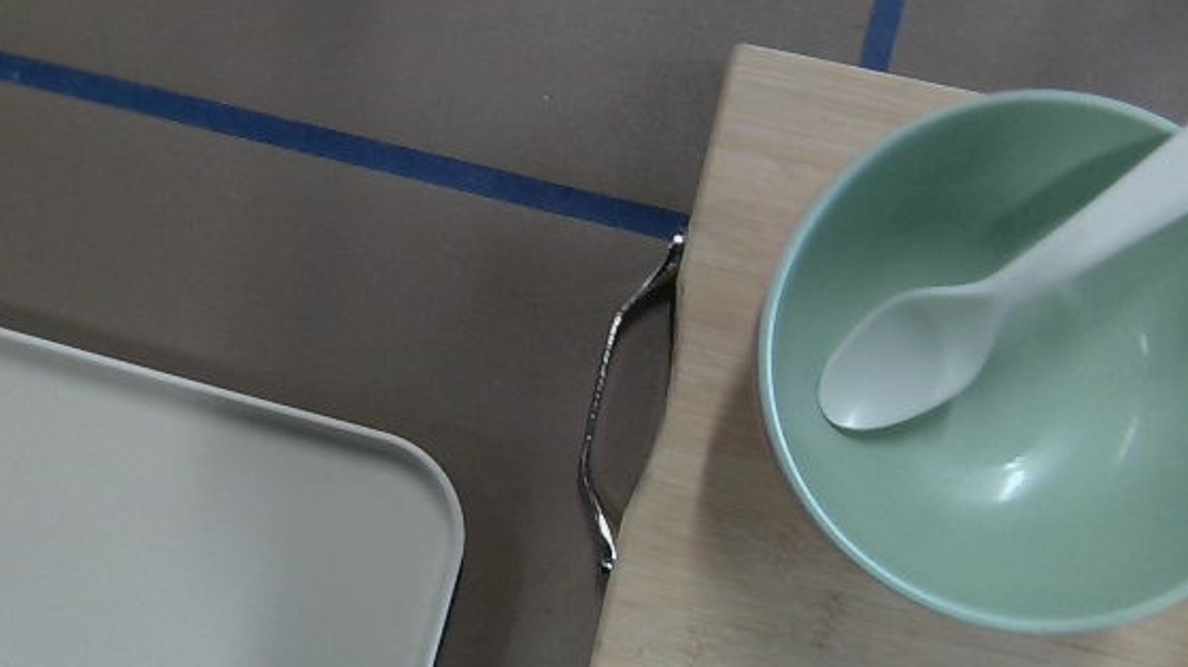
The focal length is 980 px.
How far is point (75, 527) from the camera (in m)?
0.339
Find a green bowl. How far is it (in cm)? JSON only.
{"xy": [1076, 493], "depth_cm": 28.1}
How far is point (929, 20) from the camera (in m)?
0.325
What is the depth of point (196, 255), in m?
0.338
